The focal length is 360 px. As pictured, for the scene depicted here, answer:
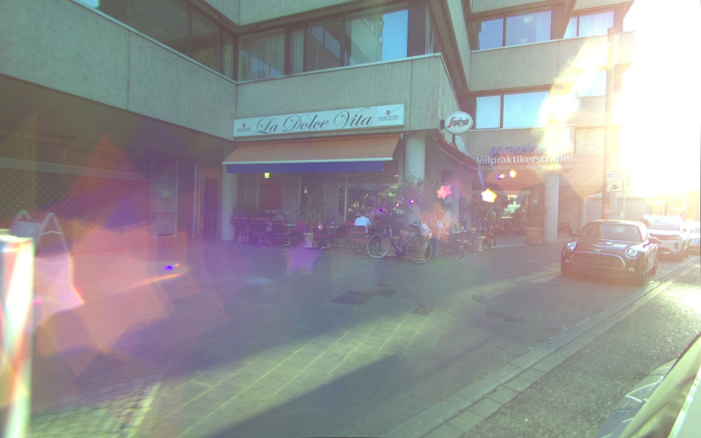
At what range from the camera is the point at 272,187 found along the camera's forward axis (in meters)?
19.3

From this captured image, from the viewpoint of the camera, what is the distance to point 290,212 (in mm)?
13466

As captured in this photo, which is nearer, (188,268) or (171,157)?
(188,268)

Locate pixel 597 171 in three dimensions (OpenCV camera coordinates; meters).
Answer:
(16.93, -2.79, 24.40)

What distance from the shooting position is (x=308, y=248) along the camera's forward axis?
11.1 metres

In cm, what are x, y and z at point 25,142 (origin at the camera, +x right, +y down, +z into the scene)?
(-942, -203, 1064)

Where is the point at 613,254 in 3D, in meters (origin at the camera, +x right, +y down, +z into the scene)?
(6.17, 0.88, 8.34)

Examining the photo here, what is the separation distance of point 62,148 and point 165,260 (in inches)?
222

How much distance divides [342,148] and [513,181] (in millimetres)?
18751

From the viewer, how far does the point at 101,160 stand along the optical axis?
11.5 meters

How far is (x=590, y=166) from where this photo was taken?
2454 centimetres

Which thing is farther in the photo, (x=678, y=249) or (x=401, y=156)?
(x=678, y=249)

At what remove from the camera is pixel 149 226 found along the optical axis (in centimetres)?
1308

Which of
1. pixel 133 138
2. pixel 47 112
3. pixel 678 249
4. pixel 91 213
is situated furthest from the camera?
pixel 91 213

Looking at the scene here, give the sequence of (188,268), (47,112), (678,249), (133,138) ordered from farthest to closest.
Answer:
(678,249) → (133,138) → (47,112) → (188,268)

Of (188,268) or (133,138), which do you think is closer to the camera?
(188,268)

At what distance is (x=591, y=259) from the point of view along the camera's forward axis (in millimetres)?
8653

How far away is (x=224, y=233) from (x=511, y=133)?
1411cm

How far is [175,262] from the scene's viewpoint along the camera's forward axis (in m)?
7.90

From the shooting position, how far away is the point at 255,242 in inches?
489

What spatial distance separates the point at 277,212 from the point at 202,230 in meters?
4.46

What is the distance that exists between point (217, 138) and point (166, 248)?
13.3 ft

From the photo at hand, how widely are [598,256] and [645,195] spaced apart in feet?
116
